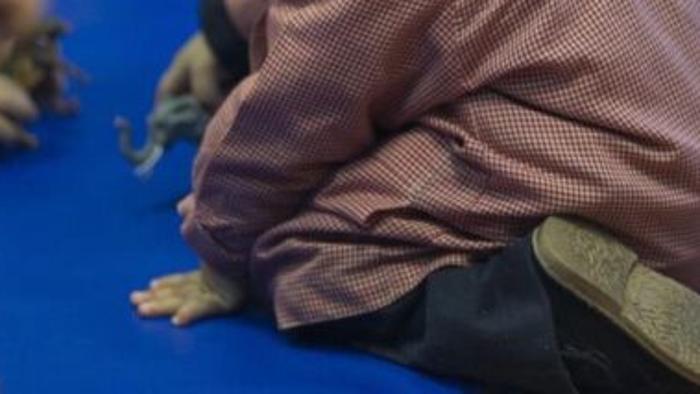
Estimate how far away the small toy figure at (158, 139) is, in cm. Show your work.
Opposite edges: (122, 154), (200, 102)
Real span ≈ 6.5 cm
Span in the image = √((200 − 122)² + (154 − 102)²) = 94 px
Focal length ≈ 5740 px
Depth = focal length × real span / span in the image = 5740 × 6.5 / 94 = 396.9 cm
